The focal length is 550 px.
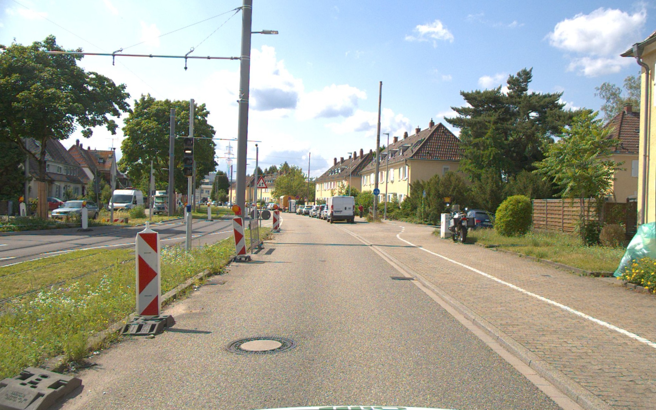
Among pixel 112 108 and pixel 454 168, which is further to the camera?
pixel 454 168

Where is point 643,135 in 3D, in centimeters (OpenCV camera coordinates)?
(993, -202, 1767)

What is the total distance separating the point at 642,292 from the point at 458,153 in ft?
150

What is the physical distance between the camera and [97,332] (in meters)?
6.23

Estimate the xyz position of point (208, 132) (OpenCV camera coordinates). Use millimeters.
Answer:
(-13667, -7252, 60445)

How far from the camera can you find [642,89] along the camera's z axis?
17759 mm

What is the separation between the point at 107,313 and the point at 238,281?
4025mm

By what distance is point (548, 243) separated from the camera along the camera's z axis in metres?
20.4

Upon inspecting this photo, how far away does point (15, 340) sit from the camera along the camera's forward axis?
19.5ft

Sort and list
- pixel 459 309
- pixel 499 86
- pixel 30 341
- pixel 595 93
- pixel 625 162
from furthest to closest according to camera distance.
pixel 595 93, pixel 499 86, pixel 625 162, pixel 459 309, pixel 30 341

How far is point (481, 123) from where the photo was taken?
53.7 meters

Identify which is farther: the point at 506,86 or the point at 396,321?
the point at 506,86

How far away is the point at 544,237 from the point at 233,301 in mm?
16134

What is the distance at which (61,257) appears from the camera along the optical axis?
1605cm

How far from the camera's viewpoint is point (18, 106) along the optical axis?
1105 inches

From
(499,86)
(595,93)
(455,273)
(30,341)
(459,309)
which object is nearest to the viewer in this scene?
(30,341)

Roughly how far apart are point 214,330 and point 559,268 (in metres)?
9.81

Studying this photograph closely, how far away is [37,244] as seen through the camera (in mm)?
20610

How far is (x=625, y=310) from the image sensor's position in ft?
27.0

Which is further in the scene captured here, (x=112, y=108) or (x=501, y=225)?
(x=112, y=108)

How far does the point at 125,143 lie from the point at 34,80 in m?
30.4

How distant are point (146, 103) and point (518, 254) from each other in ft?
172

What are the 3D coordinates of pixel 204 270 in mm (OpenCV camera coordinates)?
(-2958, 1503, 12692)
